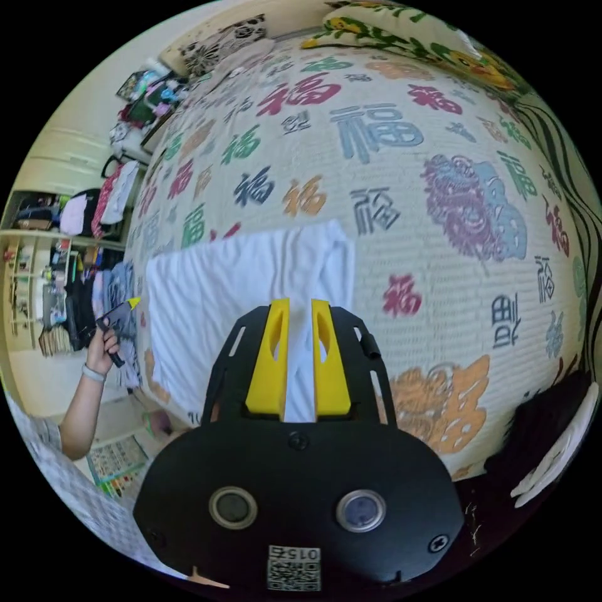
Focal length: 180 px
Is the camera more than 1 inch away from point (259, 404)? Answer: yes
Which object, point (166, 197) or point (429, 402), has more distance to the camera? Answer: Point (166, 197) is the more distant one.
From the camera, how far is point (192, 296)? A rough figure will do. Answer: It's roughly 11 inches from the lens.
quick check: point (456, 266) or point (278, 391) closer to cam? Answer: Closer: point (278, 391)
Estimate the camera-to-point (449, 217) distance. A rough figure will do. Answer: Maybe 5 inches.
